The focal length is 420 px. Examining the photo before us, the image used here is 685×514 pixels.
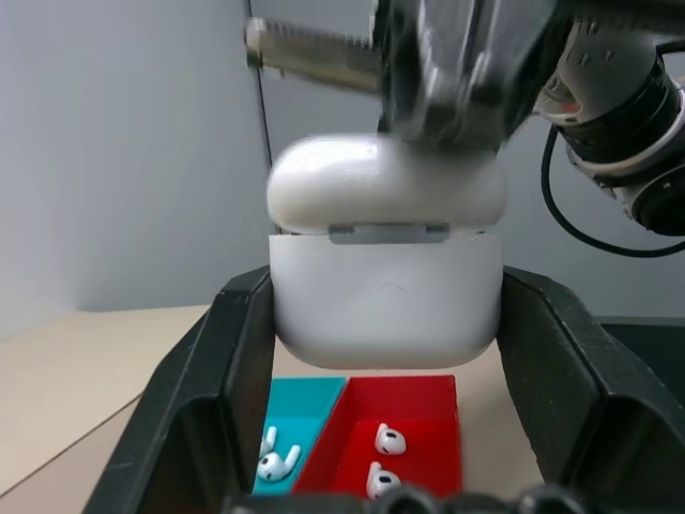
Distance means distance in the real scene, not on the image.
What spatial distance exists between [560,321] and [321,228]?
0.045 m

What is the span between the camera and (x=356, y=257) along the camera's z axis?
0.084 m

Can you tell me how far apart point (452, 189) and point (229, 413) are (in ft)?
0.173

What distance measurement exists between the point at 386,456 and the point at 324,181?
221 mm

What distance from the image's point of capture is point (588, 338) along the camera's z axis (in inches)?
2.55

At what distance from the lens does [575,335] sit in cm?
6.6

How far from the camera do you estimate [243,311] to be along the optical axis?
0.075m

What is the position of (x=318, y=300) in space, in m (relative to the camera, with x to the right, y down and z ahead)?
(-0.005, 0.008, 0.085)

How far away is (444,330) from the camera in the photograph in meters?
0.083

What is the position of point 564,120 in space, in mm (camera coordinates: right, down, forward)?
(119, -74, 225)

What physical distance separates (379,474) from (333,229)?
0.594ft

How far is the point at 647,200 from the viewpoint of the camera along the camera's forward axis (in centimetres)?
23.8

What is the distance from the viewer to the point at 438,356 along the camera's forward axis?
0.278 ft

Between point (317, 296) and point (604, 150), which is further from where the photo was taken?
point (604, 150)

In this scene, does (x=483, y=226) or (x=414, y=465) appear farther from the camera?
(x=414, y=465)

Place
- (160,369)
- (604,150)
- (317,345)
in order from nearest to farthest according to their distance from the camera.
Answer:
(160,369), (317,345), (604,150)

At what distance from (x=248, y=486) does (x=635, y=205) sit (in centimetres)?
26.7

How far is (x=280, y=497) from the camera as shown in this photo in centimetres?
4.7

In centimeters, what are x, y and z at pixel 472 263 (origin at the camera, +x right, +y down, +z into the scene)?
(2.6, 0.1, 8.3)

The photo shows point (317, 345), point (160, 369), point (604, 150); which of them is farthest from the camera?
point (604, 150)

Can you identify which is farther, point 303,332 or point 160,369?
point 303,332

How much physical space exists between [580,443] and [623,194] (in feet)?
0.784

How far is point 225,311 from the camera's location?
0.075m
